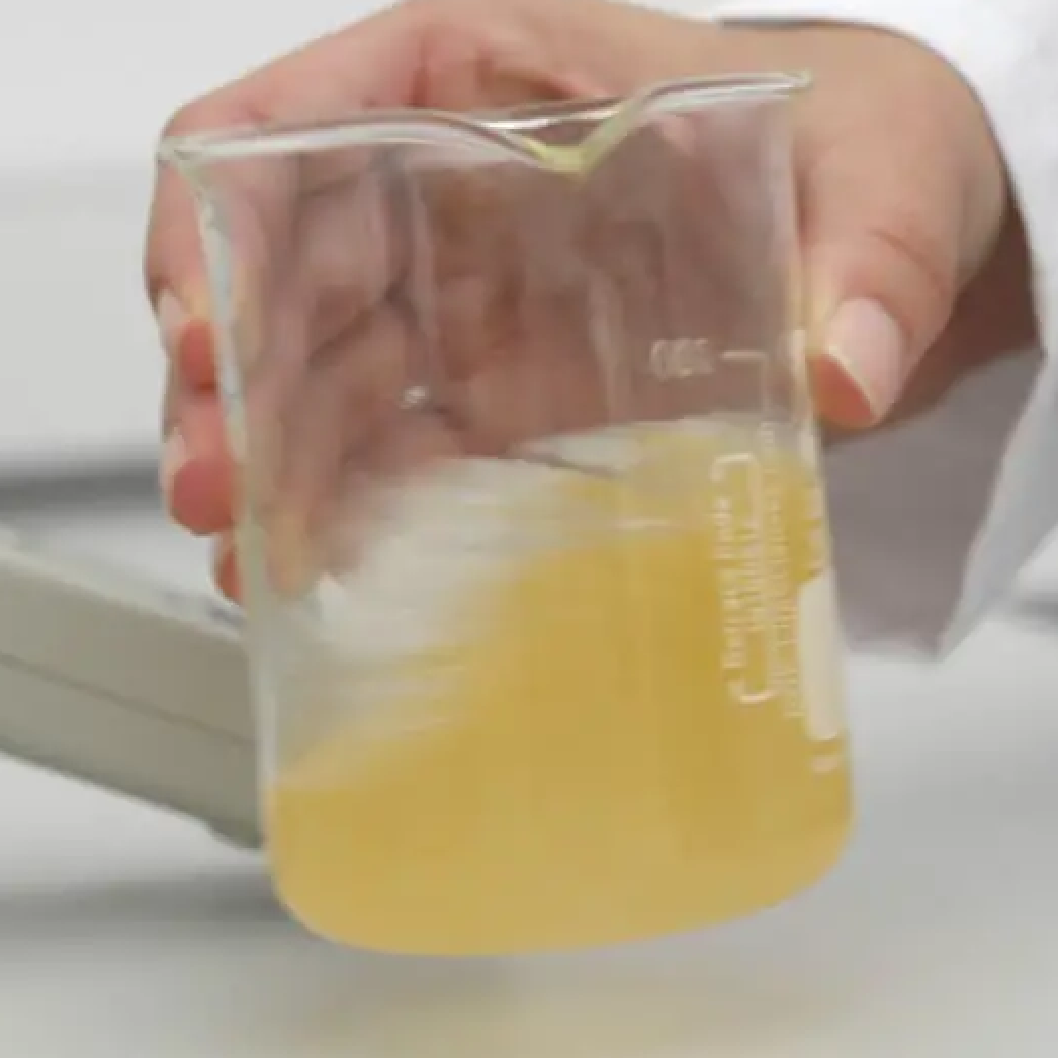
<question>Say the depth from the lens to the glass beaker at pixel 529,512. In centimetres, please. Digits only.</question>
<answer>42.4</answer>
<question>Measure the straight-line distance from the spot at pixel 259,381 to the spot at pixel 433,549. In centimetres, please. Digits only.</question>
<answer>3.3</answer>
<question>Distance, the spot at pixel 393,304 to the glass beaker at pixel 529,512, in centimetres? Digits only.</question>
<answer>2.9</answer>
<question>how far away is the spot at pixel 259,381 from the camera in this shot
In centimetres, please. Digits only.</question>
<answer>44.3</answer>
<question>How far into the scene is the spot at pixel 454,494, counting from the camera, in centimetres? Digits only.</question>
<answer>42.6</answer>
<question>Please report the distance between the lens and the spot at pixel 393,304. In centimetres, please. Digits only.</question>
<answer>43.2</answer>
